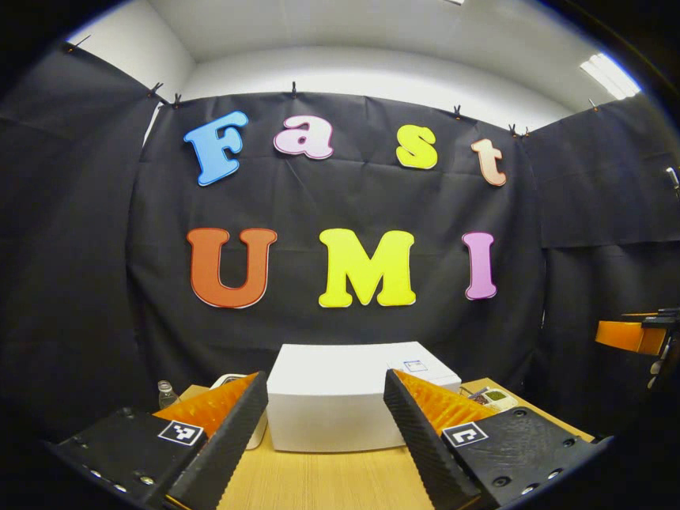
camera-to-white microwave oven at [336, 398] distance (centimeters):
37.3
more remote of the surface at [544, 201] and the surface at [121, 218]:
surface at [544, 201]
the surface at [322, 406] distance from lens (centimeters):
37.0
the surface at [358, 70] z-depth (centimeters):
93.4
